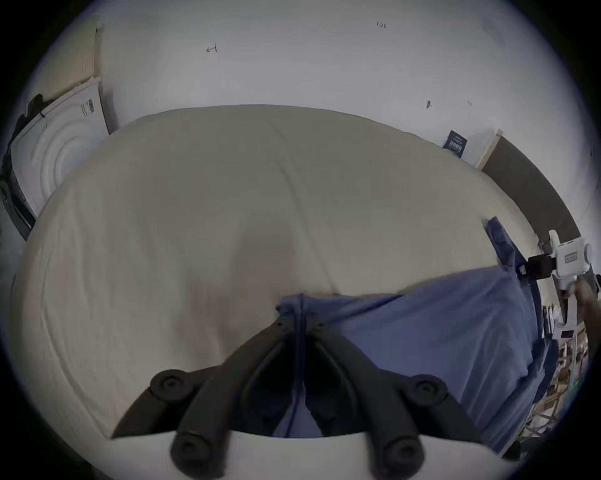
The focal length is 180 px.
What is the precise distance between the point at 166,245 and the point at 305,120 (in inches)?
18.29

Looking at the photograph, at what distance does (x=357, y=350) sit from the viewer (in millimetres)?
69

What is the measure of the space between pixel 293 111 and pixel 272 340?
63.1 centimetres

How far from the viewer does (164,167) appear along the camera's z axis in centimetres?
21.6

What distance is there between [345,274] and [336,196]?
4.19 inches

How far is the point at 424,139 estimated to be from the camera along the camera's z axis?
24.58 inches

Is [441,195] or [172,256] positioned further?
[441,195]

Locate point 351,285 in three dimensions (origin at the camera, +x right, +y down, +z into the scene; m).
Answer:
(0.043, 0.038, 0.146)

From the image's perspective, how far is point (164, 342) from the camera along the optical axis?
0.09 meters

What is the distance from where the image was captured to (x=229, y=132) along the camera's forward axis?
0.32 m

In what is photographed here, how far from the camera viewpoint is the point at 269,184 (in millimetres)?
211

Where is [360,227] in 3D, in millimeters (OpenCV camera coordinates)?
(65, -14, 187)

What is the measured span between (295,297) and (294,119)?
18.89 inches

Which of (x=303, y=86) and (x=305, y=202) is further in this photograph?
(x=303, y=86)

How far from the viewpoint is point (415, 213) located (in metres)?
0.22

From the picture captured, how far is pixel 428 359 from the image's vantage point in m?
0.11

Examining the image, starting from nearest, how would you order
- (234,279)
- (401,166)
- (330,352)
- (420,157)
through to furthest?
1. (330,352)
2. (234,279)
3. (401,166)
4. (420,157)

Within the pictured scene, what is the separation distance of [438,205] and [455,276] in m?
0.15

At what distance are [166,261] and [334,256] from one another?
0.16m

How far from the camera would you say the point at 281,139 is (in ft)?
1.01

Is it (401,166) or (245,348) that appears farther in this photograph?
(401,166)

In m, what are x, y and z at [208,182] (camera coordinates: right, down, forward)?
(-0.118, -0.074, 0.200)

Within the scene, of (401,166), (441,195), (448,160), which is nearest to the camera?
(441,195)
